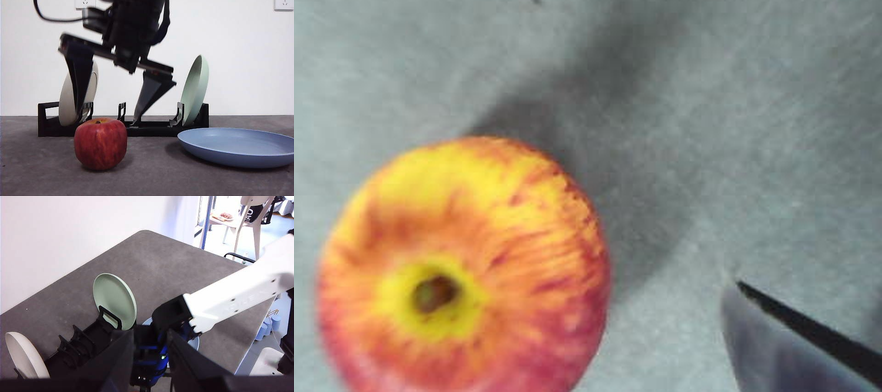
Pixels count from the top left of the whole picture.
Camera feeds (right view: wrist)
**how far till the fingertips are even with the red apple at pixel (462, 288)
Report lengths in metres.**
0.008 m

